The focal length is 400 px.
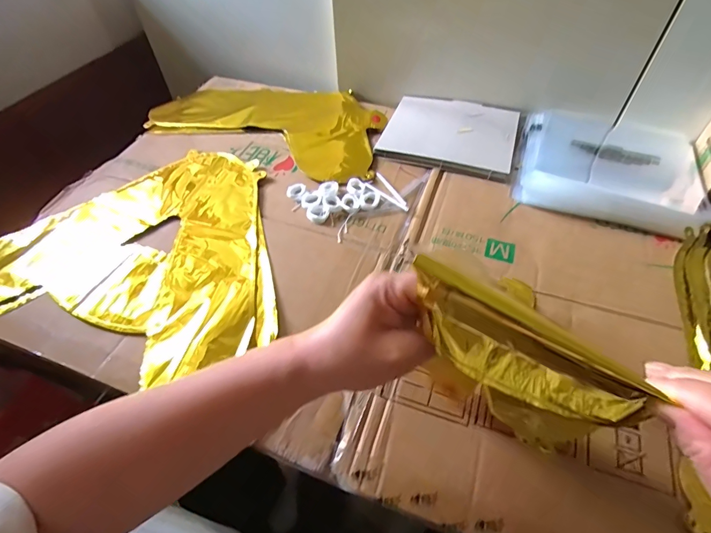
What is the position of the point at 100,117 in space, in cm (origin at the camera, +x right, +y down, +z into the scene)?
(-47.3, -27.7, 73.4)

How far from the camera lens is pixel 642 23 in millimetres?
604

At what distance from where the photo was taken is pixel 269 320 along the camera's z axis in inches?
16.06

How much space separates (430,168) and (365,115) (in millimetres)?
161

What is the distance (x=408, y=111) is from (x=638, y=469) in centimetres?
55.9

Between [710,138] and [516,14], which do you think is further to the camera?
[516,14]

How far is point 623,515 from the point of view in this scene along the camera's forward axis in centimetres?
30.9

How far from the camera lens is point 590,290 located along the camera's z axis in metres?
0.434

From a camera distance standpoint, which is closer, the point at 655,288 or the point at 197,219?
the point at 655,288

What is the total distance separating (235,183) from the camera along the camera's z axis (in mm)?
552

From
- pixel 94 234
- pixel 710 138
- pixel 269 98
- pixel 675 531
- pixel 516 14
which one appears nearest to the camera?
pixel 675 531

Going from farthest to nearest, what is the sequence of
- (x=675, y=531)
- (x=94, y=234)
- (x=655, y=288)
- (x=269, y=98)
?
(x=269, y=98) → (x=94, y=234) → (x=655, y=288) → (x=675, y=531)

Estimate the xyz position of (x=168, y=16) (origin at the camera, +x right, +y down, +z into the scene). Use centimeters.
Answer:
(-48.8, -65.2, 103.3)

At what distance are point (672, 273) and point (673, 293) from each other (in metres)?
0.031

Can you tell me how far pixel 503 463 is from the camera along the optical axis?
0.333 metres

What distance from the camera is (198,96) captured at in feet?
2.380

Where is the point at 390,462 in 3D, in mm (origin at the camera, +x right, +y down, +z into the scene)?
(29, 166, 335)

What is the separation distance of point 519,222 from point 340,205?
0.756 feet

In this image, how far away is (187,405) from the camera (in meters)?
0.251

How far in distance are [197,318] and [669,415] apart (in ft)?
1.283

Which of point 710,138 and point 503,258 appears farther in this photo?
point 710,138

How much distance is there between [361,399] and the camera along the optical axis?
369 millimetres

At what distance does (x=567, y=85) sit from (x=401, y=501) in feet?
2.274
